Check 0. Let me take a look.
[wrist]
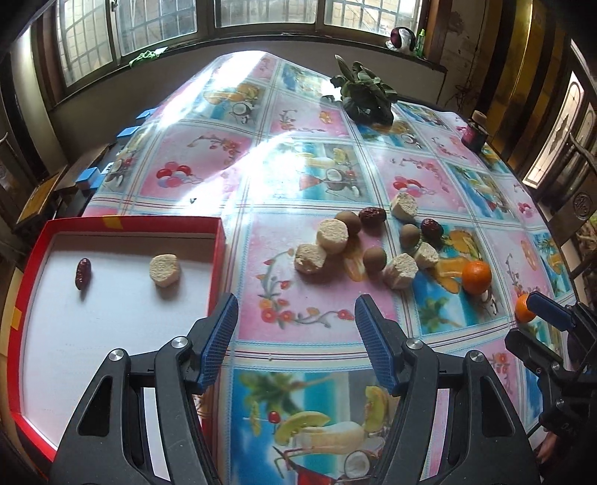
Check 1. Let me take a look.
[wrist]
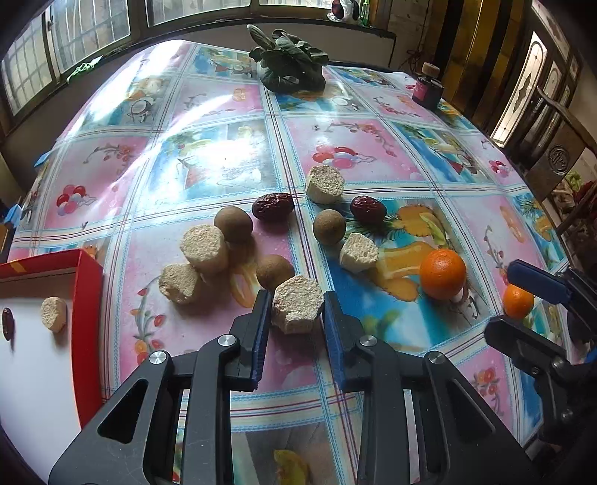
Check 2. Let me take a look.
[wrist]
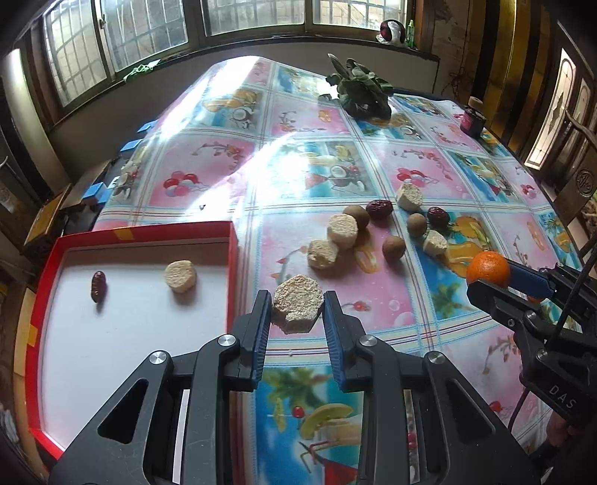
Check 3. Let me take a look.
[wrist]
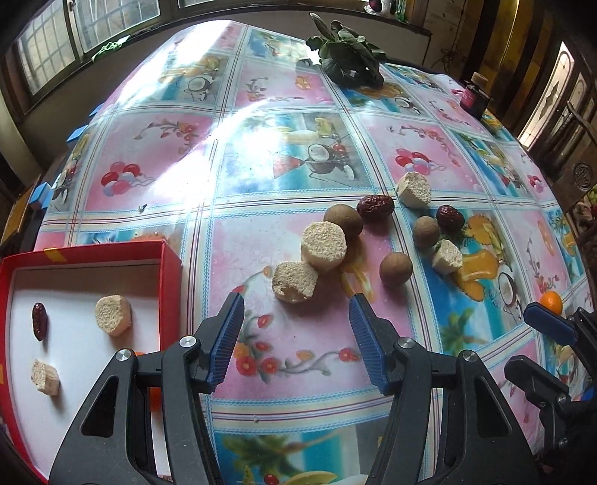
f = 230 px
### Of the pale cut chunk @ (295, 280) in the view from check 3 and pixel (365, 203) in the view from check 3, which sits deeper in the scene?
pixel (365, 203) in the view from check 3

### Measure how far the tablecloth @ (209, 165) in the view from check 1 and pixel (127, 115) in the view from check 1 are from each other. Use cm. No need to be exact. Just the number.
18

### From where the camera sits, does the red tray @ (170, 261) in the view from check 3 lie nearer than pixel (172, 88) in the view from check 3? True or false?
true

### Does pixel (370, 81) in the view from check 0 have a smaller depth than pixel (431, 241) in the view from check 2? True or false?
false

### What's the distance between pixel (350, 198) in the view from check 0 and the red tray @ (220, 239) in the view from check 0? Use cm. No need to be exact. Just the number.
15

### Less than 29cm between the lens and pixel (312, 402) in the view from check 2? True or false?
true

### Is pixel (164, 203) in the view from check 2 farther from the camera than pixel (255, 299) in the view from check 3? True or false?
true

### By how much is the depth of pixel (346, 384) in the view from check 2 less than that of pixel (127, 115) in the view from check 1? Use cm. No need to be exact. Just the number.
15

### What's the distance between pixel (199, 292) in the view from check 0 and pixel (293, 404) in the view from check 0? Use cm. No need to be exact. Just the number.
11

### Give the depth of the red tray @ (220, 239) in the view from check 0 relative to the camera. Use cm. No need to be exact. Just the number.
18

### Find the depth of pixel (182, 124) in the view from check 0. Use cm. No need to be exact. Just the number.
27

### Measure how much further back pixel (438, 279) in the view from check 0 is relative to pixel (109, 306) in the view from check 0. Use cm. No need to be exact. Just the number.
4

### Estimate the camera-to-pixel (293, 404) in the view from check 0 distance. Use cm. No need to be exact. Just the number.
13

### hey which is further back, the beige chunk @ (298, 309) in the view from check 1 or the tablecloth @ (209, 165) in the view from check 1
tablecloth

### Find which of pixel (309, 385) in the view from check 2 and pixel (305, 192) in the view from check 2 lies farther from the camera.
pixel (305, 192) in the view from check 2

